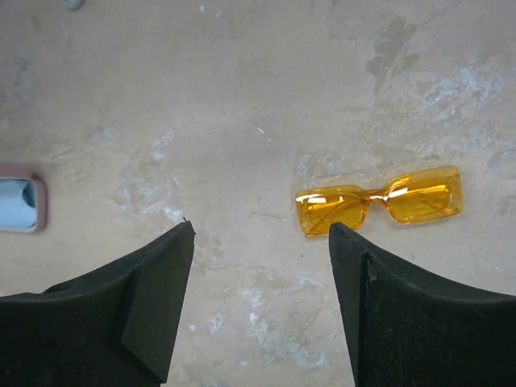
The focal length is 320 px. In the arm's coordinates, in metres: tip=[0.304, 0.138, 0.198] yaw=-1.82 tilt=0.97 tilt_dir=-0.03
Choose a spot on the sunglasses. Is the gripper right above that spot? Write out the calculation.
Sunglasses: pixel (379, 197)
Going straight down, the gripper lands at: (312, 220)
Error right in the image ≈ 0.061 m
Error up in the image ≈ 0.022 m
Image right, in the arm's axes = (cos(yaw), sin(yaw)) = (cos(-1.82), sin(-1.82)) = (-0.247, -0.969)
Image up, in the arm's axes = (-sin(yaw), cos(yaw)) = (0.969, -0.247)
Move = error right × image right + error up × image up = 0.061 × (-0.247, -0.969) + 0.022 × (0.969, -0.247) = (0.006, -0.065) m
New position = tip + move = (0.304, 0.138) + (0.006, -0.065) = (0.310, 0.073) m
Distance to move = √(0.006² + (-0.065)²) = 0.065 m
Lined up (within 0.02 m)? 0.065 ≥ 0.02, so no
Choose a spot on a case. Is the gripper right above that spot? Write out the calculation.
Case: pixel (40, 202)
Going straight down, the gripper lands at: (312, 220)
Error right in the image ≈ -0.355 m
Error up in the image ≈ 0.021 m
Image right, in the arm's axes = (cos(yaw), sin(yaw)) = (cos(-1.82), sin(-1.82)) = (-0.247, -0.969)
Image up, in the arm's axes = (-sin(yaw), cos(yaw)) = (0.969, -0.247)
Move = error right × image right + error up × image up = -0.355 × (-0.247, -0.969) + 0.021 × (0.969, -0.247) = (0.108, 0.339) m
New position = tip + move = (0.304, 0.138) + (0.108, 0.339) = (0.412, 0.477) m
Distance to move = √(0.108² + 0.339²) = 0.356 m
Lined up (within 0.02 m)? 0.356 ≥ 0.02, so no
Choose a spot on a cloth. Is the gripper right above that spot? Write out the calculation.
Cloth: pixel (12, 205)
Going straight down, the gripper lands at: (312, 220)
Error right in the image ≈ -0.397 m
Error up in the image ≈ 0.017 m
Image right, in the arm's axes = (cos(yaw), sin(yaw)) = (cos(-1.82), sin(-1.82)) = (-0.247, -0.969)
Image up, in the arm's axes = (-sin(yaw), cos(yaw)) = (0.969, -0.247)
Move = error right × image right + error up × image up = -0.397 × (-0.247, -0.969) + 0.017 × (0.969, -0.247) = (0.115, 0.380) m
New position = tip + move = (0.304, 0.138) + (0.115, 0.380) = (0.419, 0.518) m
Distance to move = √(0.115² + 0.380²) = 0.397 m
Lined up (within 0.02 m)? 0.397 ≥ 0.02, so no
